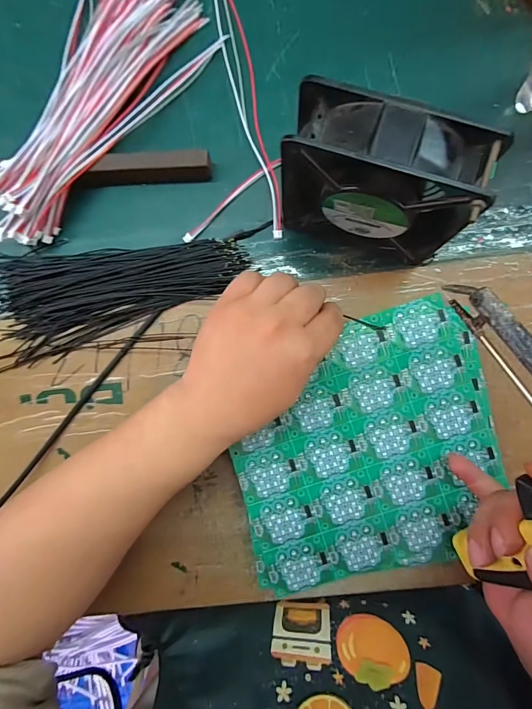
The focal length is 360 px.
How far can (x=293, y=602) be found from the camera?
0.983ft

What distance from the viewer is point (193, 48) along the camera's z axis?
1.065ft

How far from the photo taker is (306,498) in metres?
0.289

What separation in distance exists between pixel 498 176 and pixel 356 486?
0.285 m

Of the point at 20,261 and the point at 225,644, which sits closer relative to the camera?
the point at 225,644

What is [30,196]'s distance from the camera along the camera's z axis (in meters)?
0.296

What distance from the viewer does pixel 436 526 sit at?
11.18 inches

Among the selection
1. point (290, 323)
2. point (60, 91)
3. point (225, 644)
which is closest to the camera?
point (290, 323)

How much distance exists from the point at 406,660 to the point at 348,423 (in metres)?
0.168

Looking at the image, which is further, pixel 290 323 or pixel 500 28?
pixel 500 28

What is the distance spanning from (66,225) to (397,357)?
30.8 cm

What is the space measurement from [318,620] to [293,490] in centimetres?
10.0

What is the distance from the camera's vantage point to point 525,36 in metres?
0.310

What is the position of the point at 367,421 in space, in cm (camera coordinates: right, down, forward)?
(8.1, 5.4, 29.0)

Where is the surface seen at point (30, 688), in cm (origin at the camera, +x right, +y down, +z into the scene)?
(-13.8, 19.6, 21.2)

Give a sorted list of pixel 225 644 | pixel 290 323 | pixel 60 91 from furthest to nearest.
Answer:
pixel 60 91 → pixel 225 644 → pixel 290 323

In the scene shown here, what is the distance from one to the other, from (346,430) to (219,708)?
8.03 inches

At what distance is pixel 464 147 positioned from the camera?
20.3 cm

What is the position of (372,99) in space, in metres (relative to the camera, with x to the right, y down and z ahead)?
(0.057, -0.137, 0.195)

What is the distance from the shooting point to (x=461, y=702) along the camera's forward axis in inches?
9.19

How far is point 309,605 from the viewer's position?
11.60 inches

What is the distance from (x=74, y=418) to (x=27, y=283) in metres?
0.123
